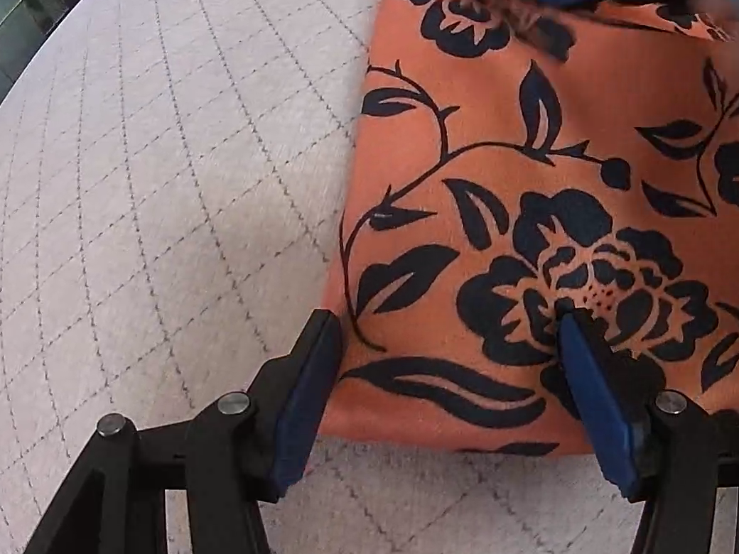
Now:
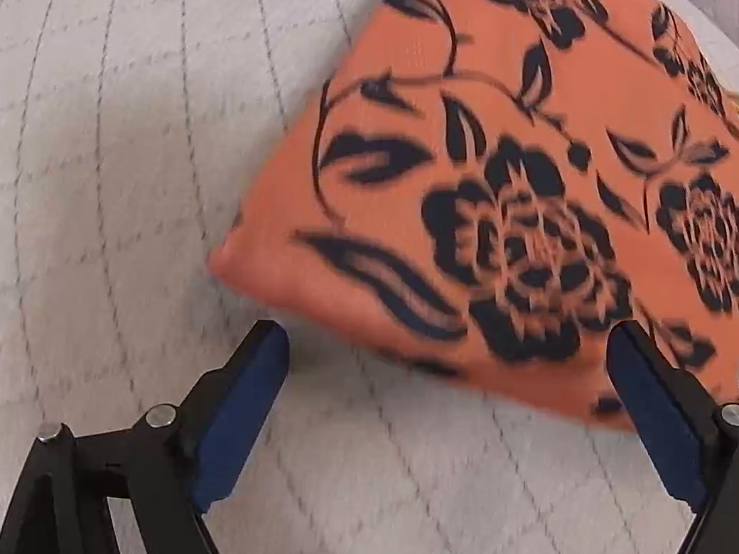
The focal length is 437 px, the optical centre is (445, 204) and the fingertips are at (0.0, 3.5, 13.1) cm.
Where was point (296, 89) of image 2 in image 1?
[321, 217]
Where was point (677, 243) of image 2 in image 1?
out of view
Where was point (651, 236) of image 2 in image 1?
[721, 217]
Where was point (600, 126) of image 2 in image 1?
[628, 127]
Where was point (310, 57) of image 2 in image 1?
[324, 181]
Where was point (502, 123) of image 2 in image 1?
[519, 182]
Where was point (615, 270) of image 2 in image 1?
[685, 281]
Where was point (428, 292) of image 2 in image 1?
[489, 384]
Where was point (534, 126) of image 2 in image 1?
[555, 166]
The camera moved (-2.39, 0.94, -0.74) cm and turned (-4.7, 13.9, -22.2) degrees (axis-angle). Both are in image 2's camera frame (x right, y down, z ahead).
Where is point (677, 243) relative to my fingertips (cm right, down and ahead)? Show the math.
In image 1: out of view, so can't triangulate
Depth by eye ≈ 17.0 cm
Right of the camera ≈ 10.1 cm
Down from the camera ≈ 1.7 cm
From the fingertips = (right, down, depth) − fingertips = (10.1, 1.7, 17.0) − (0.0, 3.5, 13.1) = (10.1, -1.8, 3.9) cm
Between the fingers? no
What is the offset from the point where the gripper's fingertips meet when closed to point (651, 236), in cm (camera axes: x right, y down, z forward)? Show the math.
In image 1: (721, 217)
Lens distortion: too large to triangulate
Depth by eye ≈ 16.4 cm
Right of the camera ≈ 8.4 cm
Down from the camera ≈ 1.3 cm
From the fingertips = (right, down, depth) − fingertips = (8.4, 1.3, 16.4) − (0.0, 3.5, 13.1) = (8.4, -2.2, 3.3) cm
Between the fingers? no
